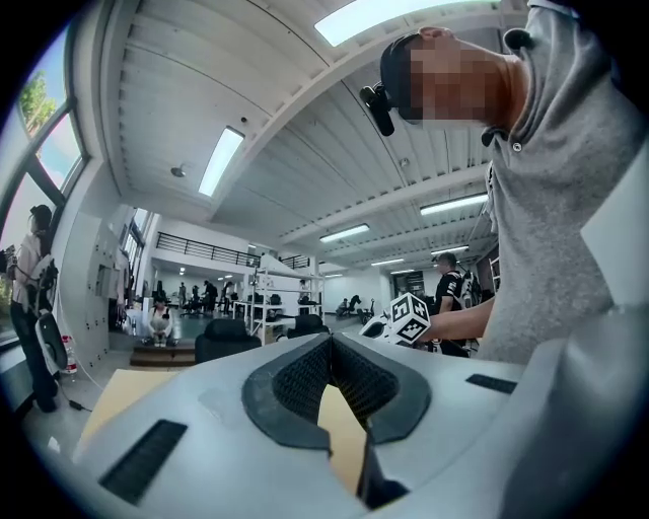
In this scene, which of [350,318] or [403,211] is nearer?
[403,211]

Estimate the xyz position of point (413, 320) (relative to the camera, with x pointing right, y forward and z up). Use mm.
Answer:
(176, 281, -126)

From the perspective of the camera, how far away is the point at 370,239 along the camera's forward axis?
4226 mm

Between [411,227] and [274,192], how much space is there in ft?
10.34

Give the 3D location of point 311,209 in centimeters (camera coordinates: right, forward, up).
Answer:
(-30.3, 283.8, 96.6)

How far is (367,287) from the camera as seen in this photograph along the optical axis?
4.79 metres

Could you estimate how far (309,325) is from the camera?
1.53 m

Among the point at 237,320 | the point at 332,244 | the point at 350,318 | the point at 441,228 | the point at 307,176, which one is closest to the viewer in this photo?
the point at 237,320

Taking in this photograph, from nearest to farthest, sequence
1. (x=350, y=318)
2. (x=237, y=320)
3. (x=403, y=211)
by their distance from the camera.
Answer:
(x=237, y=320), (x=403, y=211), (x=350, y=318)

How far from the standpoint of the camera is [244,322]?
1.06 metres

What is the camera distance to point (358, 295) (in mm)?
4917

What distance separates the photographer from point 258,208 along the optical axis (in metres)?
2.71

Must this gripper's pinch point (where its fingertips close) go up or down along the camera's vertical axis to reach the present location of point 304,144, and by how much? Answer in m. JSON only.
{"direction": "up", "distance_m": 1.374}

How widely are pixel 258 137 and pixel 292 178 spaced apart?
840mm

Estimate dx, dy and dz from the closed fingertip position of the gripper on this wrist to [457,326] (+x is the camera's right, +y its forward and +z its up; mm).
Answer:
(297, 170, -104)

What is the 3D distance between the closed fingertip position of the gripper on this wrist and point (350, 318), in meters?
5.51

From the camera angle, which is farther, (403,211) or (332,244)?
(332,244)

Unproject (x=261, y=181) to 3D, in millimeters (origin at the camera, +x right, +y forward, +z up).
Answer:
(-997, 2055, 1171)

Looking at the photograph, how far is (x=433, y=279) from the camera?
14.906 ft

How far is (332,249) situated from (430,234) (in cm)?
279.7

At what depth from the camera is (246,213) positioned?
9.316 feet

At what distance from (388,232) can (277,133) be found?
329.6 centimetres

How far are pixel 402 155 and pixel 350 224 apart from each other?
1916mm

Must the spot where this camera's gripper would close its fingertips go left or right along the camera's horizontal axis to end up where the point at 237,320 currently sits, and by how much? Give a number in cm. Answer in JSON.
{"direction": "left", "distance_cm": 70.6}

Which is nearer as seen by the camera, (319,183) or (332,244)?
(319,183)

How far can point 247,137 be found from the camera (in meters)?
1.31

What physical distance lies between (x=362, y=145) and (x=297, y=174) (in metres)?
0.95
